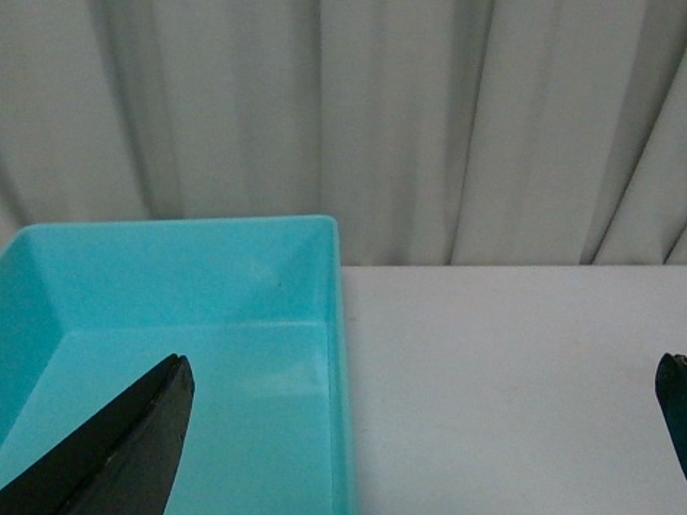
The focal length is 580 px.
Question: If I drew a straight line from the point at (x=214, y=345) to the point at (x=437, y=390), how long would it be? (Unit: metres) Digits only.
Answer: 0.183

Question: Guess how far the point at (x=3, y=461) is from the lens. (Unit: metres) Digits only.
Answer: 0.389

Question: Judge whether the point at (x=214, y=345) lies more than 0.2 m away from the camera. Write 1 for yes and 0 for no.
Answer: 1

Question: i need the depth for the point at (x=127, y=0)
(Unit: metres) Digits only.
Answer: 0.429

Question: In this picture, how far from the camera is the point at (x=230, y=390)? (Unit: metres) Digits only.
Answer: 0.440

